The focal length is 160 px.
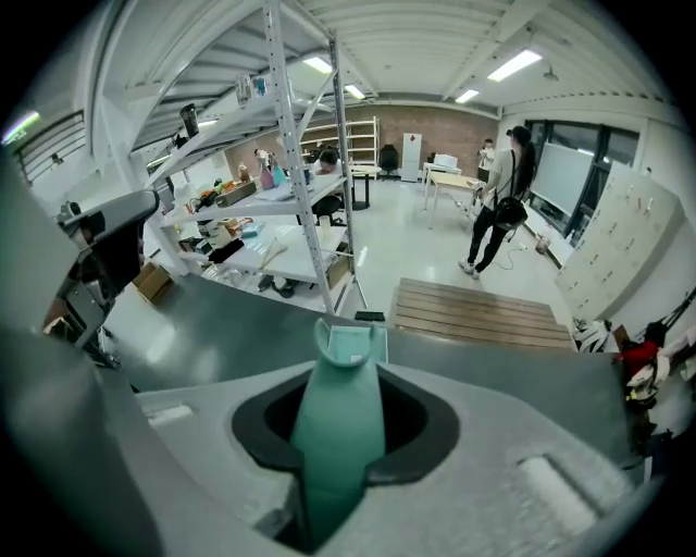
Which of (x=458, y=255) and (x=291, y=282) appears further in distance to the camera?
(x=458, y=255)

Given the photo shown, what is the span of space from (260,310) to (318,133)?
5911 mm

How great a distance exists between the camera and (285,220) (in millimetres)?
2773

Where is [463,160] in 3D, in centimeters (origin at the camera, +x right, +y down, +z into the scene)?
(348.5, -364.3, 375.6)

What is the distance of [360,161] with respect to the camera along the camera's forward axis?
458.0 centimetres

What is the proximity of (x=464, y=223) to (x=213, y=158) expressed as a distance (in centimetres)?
762.4

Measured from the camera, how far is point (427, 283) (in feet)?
4.913

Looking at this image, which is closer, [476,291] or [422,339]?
[422,339]

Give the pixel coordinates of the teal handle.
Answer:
(340,435)

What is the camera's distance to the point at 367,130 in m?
3.897

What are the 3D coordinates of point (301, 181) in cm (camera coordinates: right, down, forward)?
(-17.2, -35.8, 53.2)

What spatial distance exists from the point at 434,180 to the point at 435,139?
3327 millimetres

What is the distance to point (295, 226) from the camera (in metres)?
1.386

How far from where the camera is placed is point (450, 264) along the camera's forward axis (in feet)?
5.875

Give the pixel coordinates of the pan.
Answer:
[349,346]

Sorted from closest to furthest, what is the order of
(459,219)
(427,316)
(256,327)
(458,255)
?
(256,327), (427,316), (458,255), (459,219)

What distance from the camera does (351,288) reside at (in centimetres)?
164.1

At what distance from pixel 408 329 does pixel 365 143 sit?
551.5 cm

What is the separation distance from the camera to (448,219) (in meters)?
2.676
